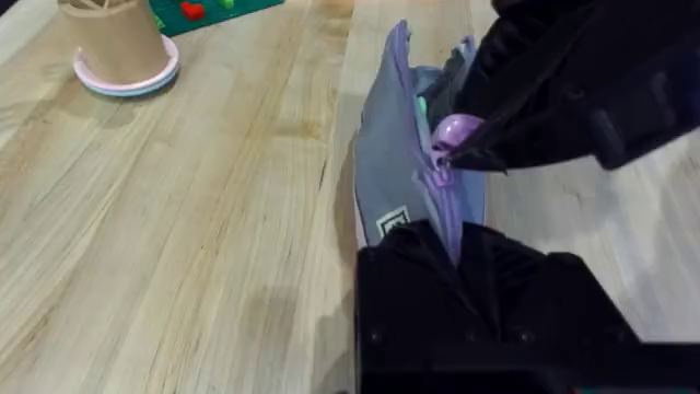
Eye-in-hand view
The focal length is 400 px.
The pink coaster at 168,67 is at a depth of 33 cm.
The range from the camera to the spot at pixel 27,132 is 30 cm.
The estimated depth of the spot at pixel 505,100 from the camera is 16 cm.
